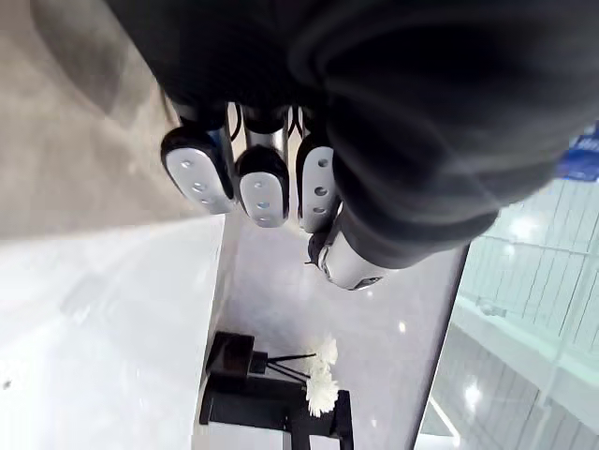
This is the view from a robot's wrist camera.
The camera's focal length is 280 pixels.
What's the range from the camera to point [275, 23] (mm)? 53 mm.
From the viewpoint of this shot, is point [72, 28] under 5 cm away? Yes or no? No.
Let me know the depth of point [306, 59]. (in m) 0.057 m.
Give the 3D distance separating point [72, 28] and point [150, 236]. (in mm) 104 mm.
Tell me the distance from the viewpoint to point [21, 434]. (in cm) 12.7 cm.
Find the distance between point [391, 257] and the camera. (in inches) 3.3 in.
